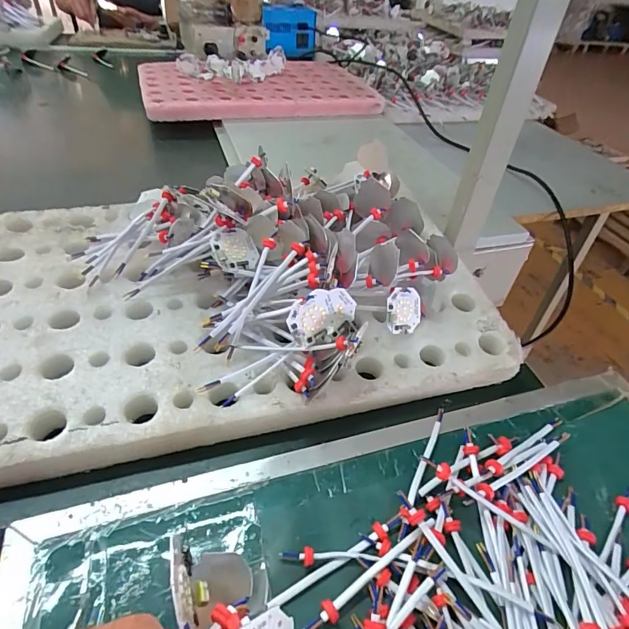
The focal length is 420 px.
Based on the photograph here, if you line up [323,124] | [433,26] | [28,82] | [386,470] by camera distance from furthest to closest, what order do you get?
[433,26] → [28,82] → [323,124] → [386,470]

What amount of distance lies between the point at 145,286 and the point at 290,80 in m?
0.844

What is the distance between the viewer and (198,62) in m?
1.042

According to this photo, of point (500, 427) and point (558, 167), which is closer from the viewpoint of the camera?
point (500, 427)

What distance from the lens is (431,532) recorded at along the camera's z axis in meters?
0.306

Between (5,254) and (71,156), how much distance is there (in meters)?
1.020

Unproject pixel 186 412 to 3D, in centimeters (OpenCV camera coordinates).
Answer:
(-10.9, 8.4, 36.0)

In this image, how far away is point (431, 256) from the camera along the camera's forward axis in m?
0.450

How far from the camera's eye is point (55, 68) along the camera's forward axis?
48.10 inches

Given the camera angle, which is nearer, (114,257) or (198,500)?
(198,500)

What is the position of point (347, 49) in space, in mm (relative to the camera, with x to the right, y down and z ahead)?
(111, -890, 1420)

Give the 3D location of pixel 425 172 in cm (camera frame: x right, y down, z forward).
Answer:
(20.3, -25.9, 76.8)

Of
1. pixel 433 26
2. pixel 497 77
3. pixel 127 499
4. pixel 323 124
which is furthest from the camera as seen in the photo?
pixel 433 26

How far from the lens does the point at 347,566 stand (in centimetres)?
30.5

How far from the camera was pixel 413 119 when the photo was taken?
43.39 inches

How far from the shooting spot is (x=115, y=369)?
1.261ft

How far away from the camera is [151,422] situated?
35.2 centimetres

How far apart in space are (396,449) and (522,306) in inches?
72.53

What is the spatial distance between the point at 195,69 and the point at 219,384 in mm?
948

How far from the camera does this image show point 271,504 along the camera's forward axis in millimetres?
335

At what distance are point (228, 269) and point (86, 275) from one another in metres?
0.175

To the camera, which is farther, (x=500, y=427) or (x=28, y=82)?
(x=28, y=82)

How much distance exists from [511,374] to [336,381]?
0.196 metres
